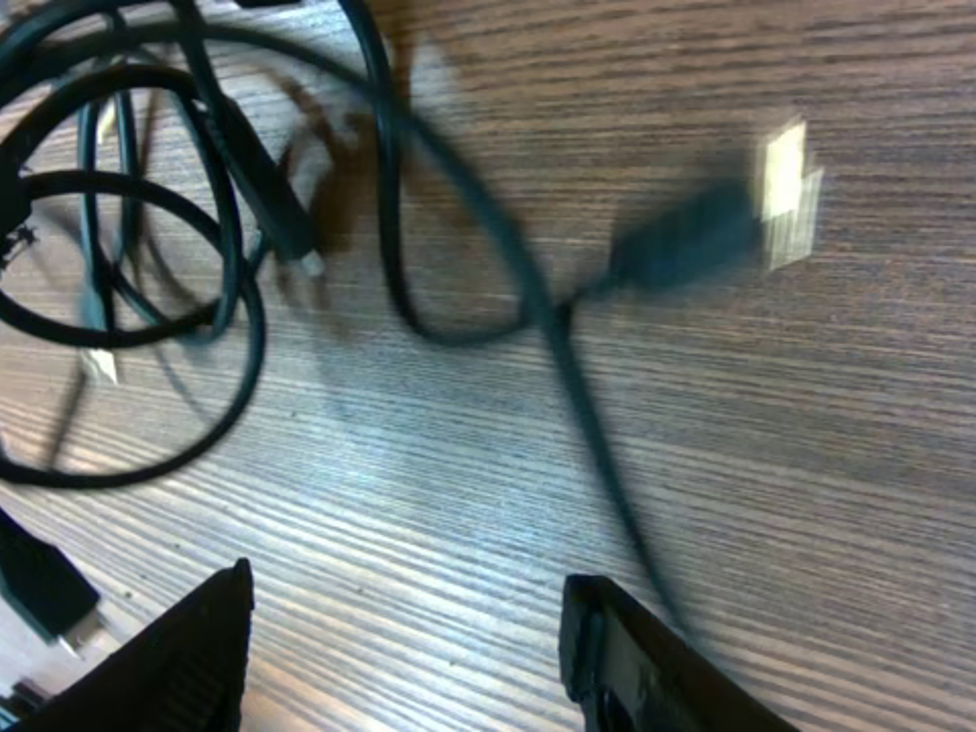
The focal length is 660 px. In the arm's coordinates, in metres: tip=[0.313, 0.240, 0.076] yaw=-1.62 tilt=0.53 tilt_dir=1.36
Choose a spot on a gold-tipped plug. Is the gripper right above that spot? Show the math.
Gold-tipped plug: at (791, 175)
Where the gripper would land: (593, 401)
Error right in the image ≈ 0.035 m
Error up in the image ≈ 0.056 m
Image right, in the arm's axes = (cos(yaw), sin(yaw)) = (cos(-1.62), sin(-1.62)) = (-0.049, -0.999)
Image up, in the arm's axes = (-sin(yaw), cos(yaw)) = (0.999, -0.049)
Move = error right · image right + error up · image up = 0.035 · (-0.049, -0.999) + 0.056 · (0.999, -0.049) = (0.054, -0.038) m
Goal = tip + move = (0.313, 0.240) + (0.054, -0.038) = (0.367, 0.202) m
Distance to move = √(0.054² + (-0.038)²) = 0.066 m
Lined up (within 0.02 m)? 0.066 ≥ 0.02, so no
